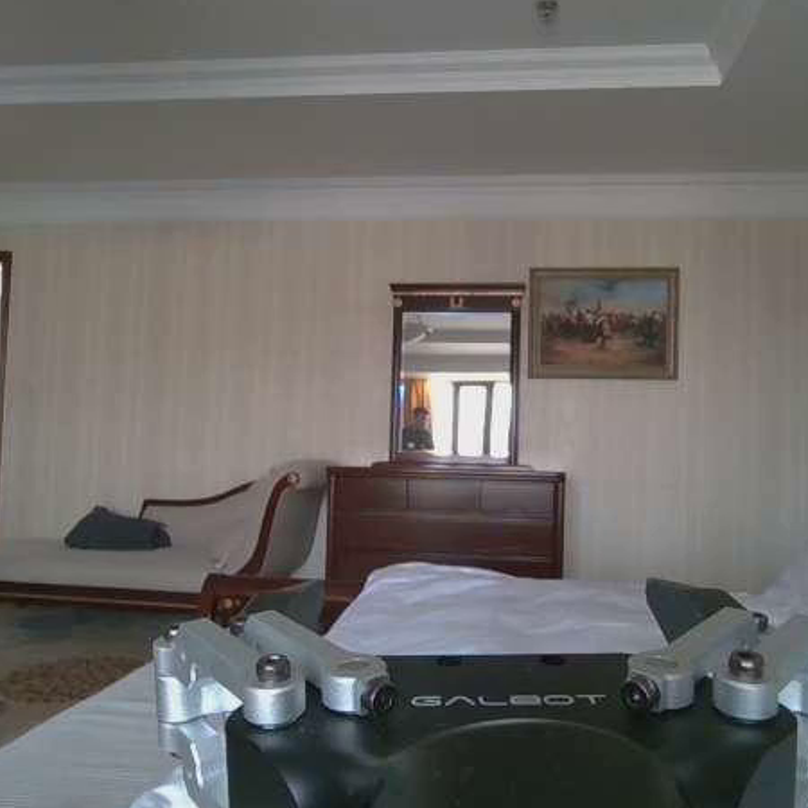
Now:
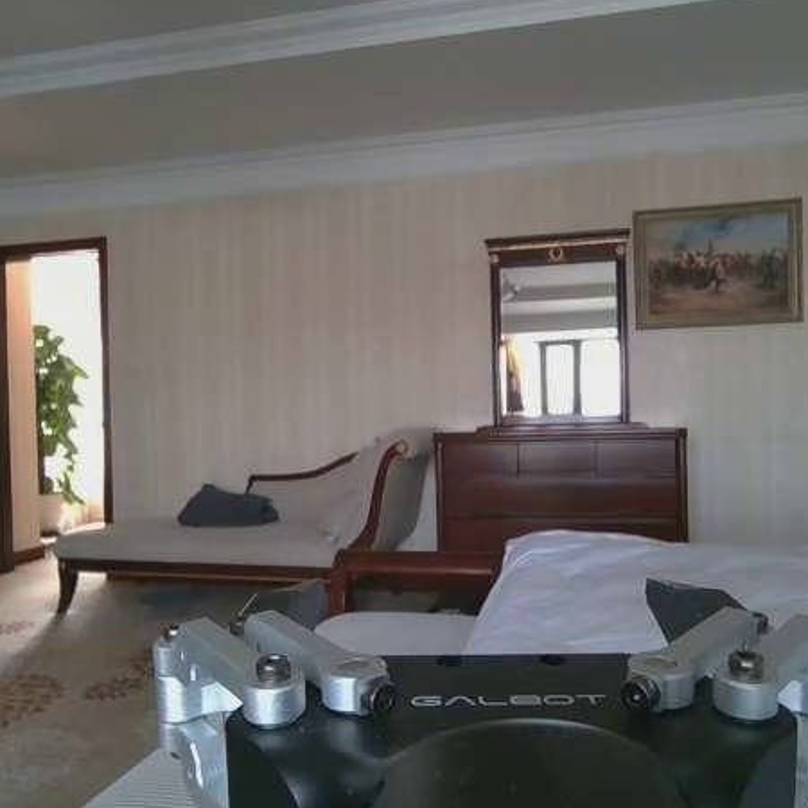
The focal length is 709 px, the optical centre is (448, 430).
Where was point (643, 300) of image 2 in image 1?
[535, 351]
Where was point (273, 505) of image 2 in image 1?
[166, 530]
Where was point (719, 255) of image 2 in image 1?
[605, 314]
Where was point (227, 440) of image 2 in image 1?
[123, 463]
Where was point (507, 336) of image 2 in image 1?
[407, 376]
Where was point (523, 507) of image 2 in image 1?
[410, 541]
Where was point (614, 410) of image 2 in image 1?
[503, 452]
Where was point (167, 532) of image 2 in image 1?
[53, 554]
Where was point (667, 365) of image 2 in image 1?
[553, 412]
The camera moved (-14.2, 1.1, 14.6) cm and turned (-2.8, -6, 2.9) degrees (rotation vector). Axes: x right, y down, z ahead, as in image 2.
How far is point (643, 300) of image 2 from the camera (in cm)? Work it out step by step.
Same point in image 1: (535, 351)
Lens distortion: small
Without the rotation = (535, 351) rotated by (2.8, 6, -2.9) degrees = (607, 308)
Disparity in x = 607 - 643 = -36 px
Pixels from centre = 607 - 448 = 159 px
Depth = (focal length · move right - pixels from centre · move ahead) / disparity = (709 · (-14.2) - 159 · 14.6) / (-36) = (-10067.8 - 2321.4) / (-36) = -12389.2 / (-36) = 344.1 cm
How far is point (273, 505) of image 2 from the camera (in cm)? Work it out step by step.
Same point in image 1: (166, 530)
Lens distortion: small
Without the rotation = (166, 530) rotated by (2.8, 6, -2.9) degrees = (254, 504)
Disparity in x = 254 - 273 = -19 px
Pixels from centre = 254 - 448 = -194 px
Depth = (focal length · move right - pixels from centre · move ahead) / disparity = (709 · (-14.2) - (-194) · 14.6) / (-19) = (-10067.8 - (-2832.4)) / (-19) = -7235.4 / (-19) = 380.8 cm
